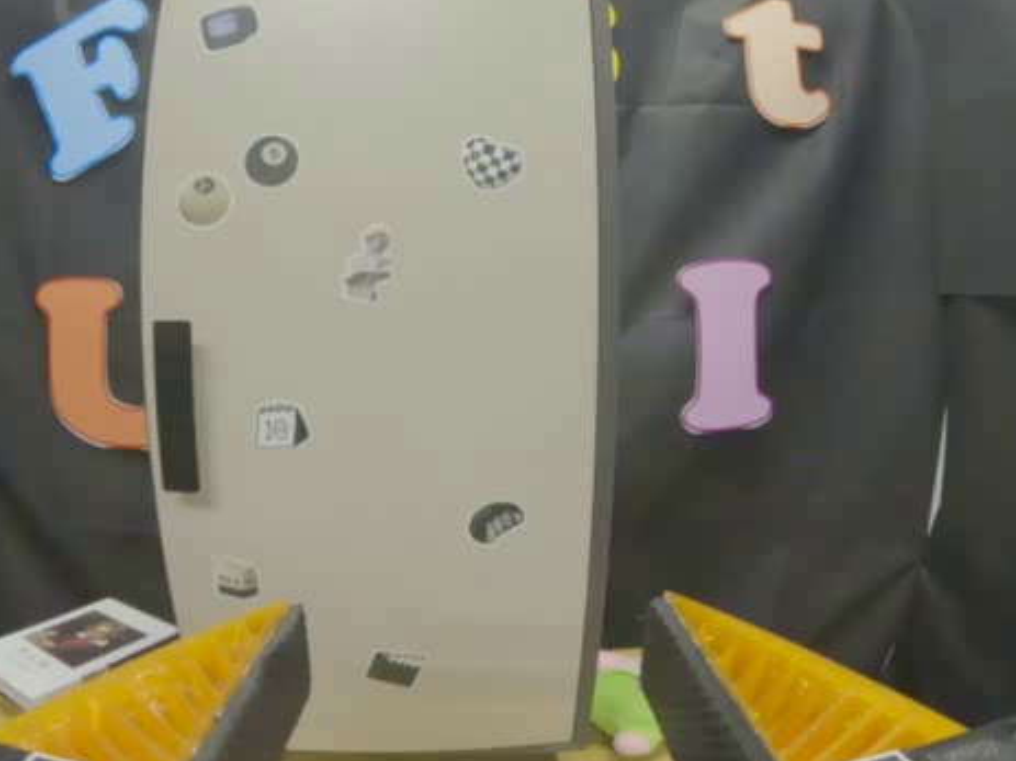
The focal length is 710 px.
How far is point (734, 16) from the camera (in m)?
1.069
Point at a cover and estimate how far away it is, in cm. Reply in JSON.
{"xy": [71, 648], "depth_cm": 72.3}
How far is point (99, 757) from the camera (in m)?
0.078
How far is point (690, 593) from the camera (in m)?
1.101
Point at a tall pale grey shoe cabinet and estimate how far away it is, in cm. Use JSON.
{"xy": [380, 349], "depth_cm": 54.6}
